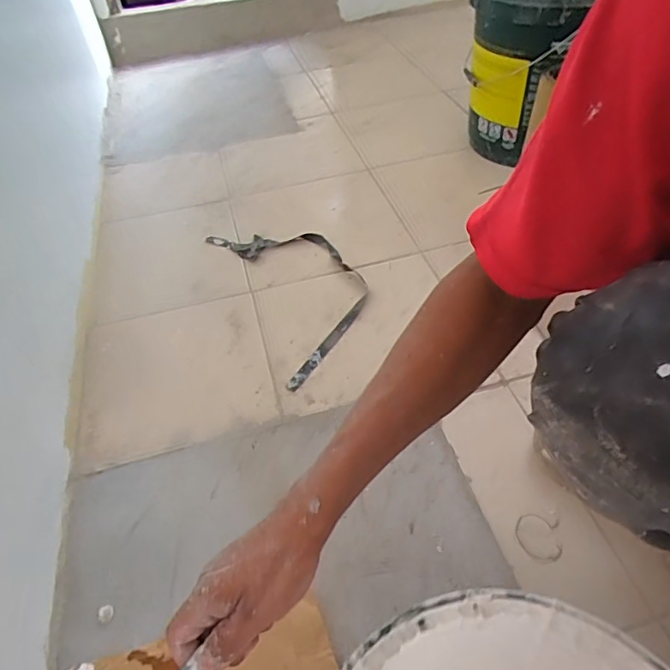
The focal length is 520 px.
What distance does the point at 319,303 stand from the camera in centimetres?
83.2

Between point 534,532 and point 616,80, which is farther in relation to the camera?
point 534,532

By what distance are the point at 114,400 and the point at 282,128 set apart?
863mm

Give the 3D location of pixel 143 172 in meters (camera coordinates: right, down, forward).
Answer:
(-0.442, -0.375, 1.191)

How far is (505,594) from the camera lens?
0.43 metres

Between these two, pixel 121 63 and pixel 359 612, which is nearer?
pixel 359 612

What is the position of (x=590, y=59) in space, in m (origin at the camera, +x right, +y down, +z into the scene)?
(0.126, -0.136, 0.254)

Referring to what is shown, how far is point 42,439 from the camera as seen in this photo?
211.6 cm

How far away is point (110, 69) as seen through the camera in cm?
166.1

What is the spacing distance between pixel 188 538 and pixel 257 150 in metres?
0.94

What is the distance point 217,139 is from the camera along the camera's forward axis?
4.427ft

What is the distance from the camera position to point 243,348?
2.553 ft

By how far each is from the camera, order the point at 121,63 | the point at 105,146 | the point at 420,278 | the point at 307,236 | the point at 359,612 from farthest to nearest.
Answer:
the point at 121,63, the point at 105,146, the point at 307,236, the point at 420,278, the point at 359,612

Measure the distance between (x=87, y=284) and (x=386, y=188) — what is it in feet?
1.98

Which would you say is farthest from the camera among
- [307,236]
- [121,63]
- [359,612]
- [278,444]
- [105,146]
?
[121,63]

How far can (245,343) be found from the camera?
0.79 metres

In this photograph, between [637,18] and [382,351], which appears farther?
[382,351]

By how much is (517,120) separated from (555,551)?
80.3cm

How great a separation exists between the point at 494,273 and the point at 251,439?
415mm

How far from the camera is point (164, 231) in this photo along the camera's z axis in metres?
1.03

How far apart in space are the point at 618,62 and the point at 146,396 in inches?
25.98

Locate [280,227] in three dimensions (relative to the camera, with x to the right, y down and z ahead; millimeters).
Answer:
(-104, -205, 982)

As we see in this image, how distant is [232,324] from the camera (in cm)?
82.5
